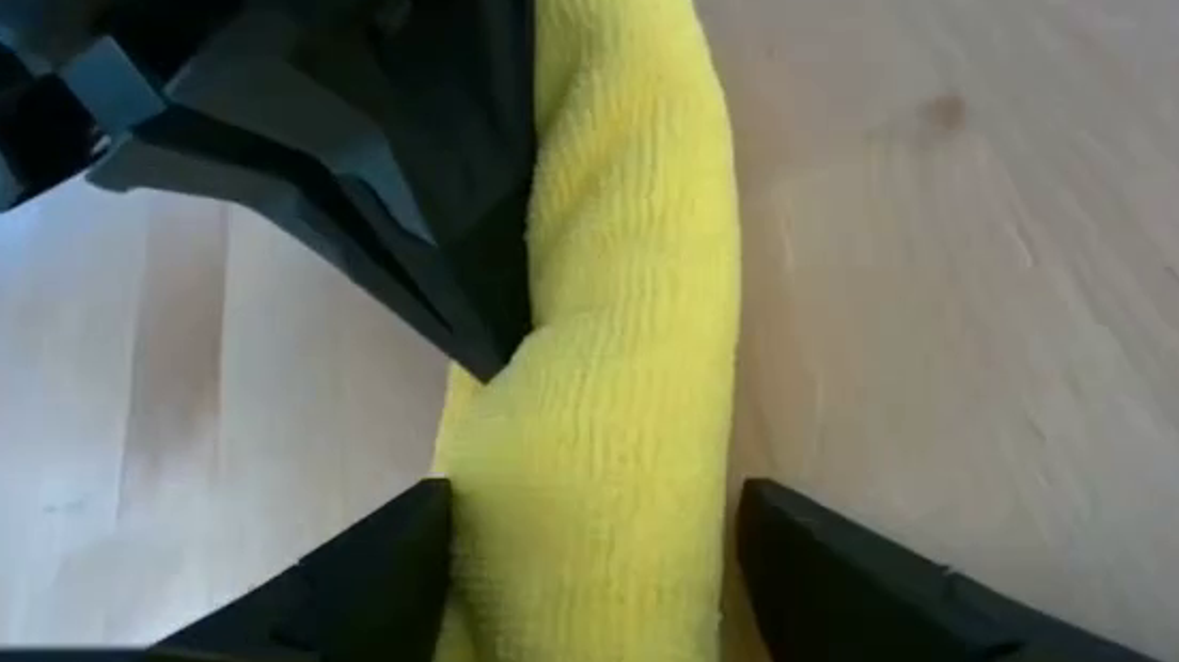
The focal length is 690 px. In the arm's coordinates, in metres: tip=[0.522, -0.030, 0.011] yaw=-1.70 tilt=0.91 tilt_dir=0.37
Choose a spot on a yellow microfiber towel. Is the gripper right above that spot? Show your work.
Yellow microfiber towel: at (599, 400)
Spot straight below the gripper: (591, 505)
Offset right in the image ≈ 0.009 m
Offset up in the image ≈ 0.011 m
Image right, in the arm's axes = (cos(yaw), sin(yaw)) = (cos(-1.70), sin(-1.70)) = (-0.129, -0.992)
Image up, in the arm's axes = (-sin(yaw), cos(yaw)) = (0.992, -0.129)
Move = offset right × image right + offset up × image up = 0.009 × (-0.129, -0.992) + 0.011 × (0.992, -0.129) = (0.010, -0.010) m
Target = tip + move = (0.522, -0.030) + (0.010, -0.010) = (0.532, -0.040) m
Distance to move = √(0.010² + (-0.010)²) = 0.014 m
Lined up (within 0.02 m)? 0.014 < 0.02, so yes
